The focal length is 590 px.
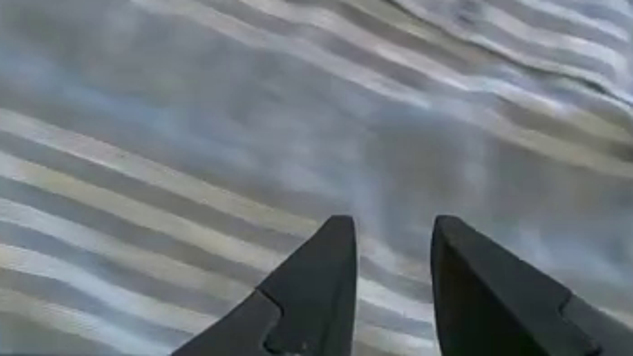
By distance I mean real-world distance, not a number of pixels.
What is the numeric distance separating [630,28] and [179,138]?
210mm

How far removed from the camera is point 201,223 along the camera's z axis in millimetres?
232

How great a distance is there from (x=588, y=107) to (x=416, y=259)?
10.5 centimetres

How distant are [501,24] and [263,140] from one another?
0.118m

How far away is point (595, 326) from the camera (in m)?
0.067

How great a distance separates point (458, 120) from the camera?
248mm

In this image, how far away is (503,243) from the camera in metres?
0.247

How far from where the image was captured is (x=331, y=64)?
238 mm

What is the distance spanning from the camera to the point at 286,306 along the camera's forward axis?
0.234 feet

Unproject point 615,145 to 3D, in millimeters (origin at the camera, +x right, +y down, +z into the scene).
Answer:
(134, -15, 259)

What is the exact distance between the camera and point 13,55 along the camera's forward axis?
0.227m

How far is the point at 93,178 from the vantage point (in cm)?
22.8

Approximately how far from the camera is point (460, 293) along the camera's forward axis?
0.085 metres

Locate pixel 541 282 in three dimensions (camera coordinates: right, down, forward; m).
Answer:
(0.030, 0.014, 0.078)

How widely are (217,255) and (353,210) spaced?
2.24 inches

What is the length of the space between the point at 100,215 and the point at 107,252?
1.4 cm

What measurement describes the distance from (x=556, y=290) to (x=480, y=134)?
0.180 meters

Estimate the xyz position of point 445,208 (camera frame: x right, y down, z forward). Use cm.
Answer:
(5.4, 1.2, 24.4)
